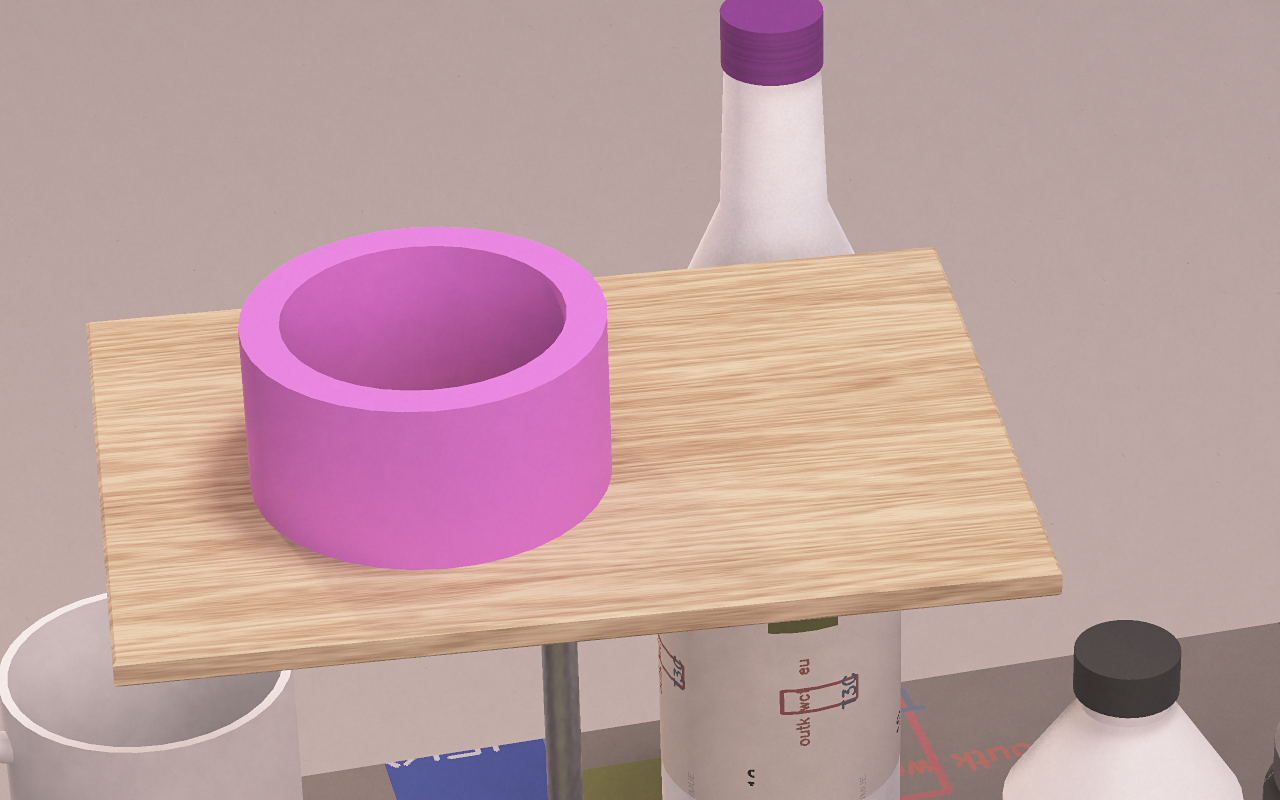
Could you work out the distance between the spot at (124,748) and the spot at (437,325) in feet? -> About 0.7 feet, straight-line.
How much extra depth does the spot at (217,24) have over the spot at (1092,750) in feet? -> Estimated 9.3 feet.
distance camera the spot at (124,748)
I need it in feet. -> I'd say 4.8 feet.
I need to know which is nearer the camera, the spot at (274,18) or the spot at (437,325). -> The spot at (437,325) is the nearer one.
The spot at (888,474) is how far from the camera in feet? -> 4.2 feet.
